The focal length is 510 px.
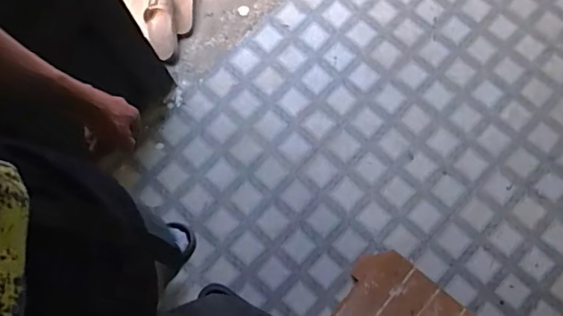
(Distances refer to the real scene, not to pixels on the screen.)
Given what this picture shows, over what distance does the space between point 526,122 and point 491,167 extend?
0.582 ft

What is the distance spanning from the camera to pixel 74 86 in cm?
57.4

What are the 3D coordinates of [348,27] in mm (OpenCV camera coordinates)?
(206, -394, 1563)

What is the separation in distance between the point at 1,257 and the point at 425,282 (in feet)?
2.503

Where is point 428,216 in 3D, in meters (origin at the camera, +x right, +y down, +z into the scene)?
(0.405, 0.162, 1.378)

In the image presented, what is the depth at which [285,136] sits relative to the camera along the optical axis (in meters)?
1.474

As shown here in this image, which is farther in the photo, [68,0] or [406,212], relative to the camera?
[406,212]

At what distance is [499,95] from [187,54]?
3.063 ft

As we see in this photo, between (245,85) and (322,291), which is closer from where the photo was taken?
(322,291)

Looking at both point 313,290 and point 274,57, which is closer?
point 313,290

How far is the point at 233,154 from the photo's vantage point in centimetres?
146.5

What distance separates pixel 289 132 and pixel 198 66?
1.122 feet

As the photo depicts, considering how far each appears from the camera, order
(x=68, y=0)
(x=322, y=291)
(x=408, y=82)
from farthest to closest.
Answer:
(x=408, y=82) → (x=322, y=291) → (x=68, y=0)

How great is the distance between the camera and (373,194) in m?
1.412

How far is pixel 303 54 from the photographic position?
1532 mm

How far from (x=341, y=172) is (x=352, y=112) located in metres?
0.183

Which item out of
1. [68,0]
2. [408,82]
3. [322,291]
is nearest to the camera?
[68,0]

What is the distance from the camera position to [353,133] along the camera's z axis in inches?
57.72

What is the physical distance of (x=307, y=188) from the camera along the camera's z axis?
1.436 m

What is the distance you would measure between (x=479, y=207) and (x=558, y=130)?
1.103 feet

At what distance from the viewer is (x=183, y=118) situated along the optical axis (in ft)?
4.937

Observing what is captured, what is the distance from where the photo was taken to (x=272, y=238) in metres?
1.397

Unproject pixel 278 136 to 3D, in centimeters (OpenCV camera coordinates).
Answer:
(-0.7, -6.2, 147.4)
